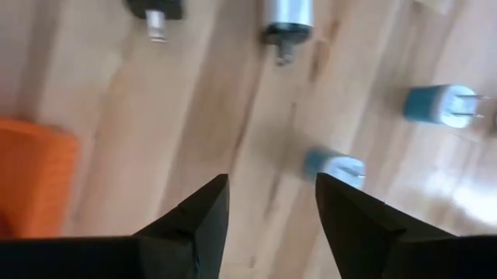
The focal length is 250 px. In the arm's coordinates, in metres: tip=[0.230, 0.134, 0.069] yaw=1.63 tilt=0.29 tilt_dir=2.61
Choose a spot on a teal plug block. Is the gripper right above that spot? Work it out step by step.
Teal plug block: at (439, 105)
Spot straight below the gripper: (250, 151)
Offset right in the image ≈ 0.134 m
Offset up in the image ≈ 0.036 m
Image right, in the arm's axes = (cos(yaw), sin(yaw)) = (cos(1.63), sin(1.63)) = (-0.059, 0.998)
Image up, in the arm's axes = (-sin(yaw), cos(yaw)) = (-0.998, -0.059)
Move = offset right * image right + offset up * image up = 0.134 * (-0.059, 0.998) + 0.036 * (-0.998, -0.059) = (-0.044, 0.132) m
New position = tip + move = (0.230, 0.134) + (-0.044, 0.132) = (0.186, 0.266) m
Distance to move = sqrt((-0.044)^2 + 0.132^2) = 0.139 m
Lined up (within 0.02 m)? 0.139 >= 0.02, so no
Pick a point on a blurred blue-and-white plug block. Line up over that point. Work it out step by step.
Blurred blue-and-white plug block: at (332, 166)
Spot straight below the gripper: (250, 151)
Offset right in the image ≈ 0.052 m
Offset up in the image ≈ -0.006 m
Image right, in the arm's axes = (cos(yaw), sin(yaw)) = (cos(1.63), sin(1.63)) = (-0.059, 0.998)
Image up, in the arm's axes = (-sin(yaw), cos(yaw)) = (-0.998, -0.059)
Move = offset right * image right + offset up * image up = 0.052 * (-0.059, 0.998) + (-0.006) * (-0.998, -0.059) = (0.003, 0.052) m
New position = tip + move = (0.230, 0.134) + (0.003, 0.052) = (0.233, 0.186) m
Distance to move = sqrt(0.003^2 + 0.052^2) = 0.052 m
Already lined up (within 0.02 m)? 0.052 >= 0.02, so no
